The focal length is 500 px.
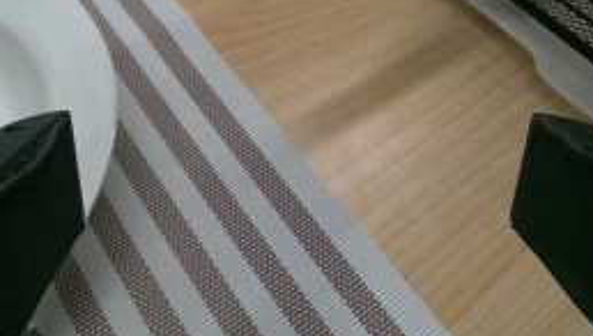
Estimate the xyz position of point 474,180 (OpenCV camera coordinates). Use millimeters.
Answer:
(81, 5, 233)

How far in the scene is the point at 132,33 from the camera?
0.25 metres

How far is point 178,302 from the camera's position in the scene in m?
0.19

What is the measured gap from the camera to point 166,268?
20.0cm

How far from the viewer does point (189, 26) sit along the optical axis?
25.8cm

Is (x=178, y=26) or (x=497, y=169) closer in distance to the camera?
(x=497, y=169)

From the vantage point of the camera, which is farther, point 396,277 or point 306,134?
point 306,134

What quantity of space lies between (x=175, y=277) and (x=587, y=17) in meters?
0.23

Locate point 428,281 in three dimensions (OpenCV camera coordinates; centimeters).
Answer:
(5.3, 4.6, 20.9)

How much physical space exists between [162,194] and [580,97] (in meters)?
0.20

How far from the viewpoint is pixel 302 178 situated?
22.4cm

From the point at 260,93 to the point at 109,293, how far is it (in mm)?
114

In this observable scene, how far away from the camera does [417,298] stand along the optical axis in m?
0.20

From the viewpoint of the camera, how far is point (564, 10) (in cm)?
26.6

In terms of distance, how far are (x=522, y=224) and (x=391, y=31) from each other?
192 mm

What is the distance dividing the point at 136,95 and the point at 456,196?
0.511ft

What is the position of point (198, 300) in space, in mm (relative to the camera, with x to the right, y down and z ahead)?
(-38, 51, 195)

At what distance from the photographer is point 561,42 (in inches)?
9.90

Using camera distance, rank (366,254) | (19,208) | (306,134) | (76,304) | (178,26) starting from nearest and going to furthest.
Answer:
(19,208)
(76,304)
(366,254)
(306,134)
(178,26)

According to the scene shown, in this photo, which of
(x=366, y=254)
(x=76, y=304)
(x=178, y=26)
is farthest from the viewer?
(x=178, y=26)

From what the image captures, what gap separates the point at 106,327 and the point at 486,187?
0.562 ft

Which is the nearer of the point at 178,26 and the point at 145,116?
the point at 145,116

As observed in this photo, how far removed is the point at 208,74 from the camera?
24.5 cm
